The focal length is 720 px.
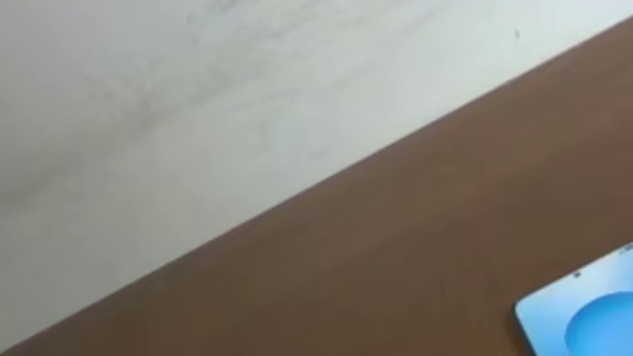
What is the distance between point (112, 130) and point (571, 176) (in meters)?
0.376

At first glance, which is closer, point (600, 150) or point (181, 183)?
point (600, 150)

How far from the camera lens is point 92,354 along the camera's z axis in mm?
594

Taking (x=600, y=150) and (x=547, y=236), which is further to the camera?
(x=600, y=150)

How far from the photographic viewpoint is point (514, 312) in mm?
366

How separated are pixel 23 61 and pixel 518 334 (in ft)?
1.465

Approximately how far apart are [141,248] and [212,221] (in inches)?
2.77

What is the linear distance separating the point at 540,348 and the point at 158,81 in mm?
395

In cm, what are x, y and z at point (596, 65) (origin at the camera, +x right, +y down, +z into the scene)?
(21.6, -8.6, 55.0)

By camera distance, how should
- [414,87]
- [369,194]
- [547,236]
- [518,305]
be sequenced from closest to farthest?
[518,305], [547,236], [369,194], [414,87]

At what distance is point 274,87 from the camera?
0.607 meters

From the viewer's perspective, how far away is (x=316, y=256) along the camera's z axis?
53.0 centimetres

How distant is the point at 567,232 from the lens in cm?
39.8

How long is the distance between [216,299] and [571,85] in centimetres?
31.8

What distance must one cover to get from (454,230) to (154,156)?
0.286 meters

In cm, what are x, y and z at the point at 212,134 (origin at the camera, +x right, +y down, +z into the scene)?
(-8.7, -3.5, 62.2)

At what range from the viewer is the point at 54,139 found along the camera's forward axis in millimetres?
621

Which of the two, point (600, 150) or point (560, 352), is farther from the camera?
point (600, 150)

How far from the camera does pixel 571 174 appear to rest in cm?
44.4

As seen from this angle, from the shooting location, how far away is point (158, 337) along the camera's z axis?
55.8 cm

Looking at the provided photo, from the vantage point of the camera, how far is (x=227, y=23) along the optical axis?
586 mm

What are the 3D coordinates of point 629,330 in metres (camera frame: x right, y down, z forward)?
(0.138, 0.067, 0.304)

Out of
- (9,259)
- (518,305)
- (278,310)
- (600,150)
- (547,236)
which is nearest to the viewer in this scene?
(518,305)
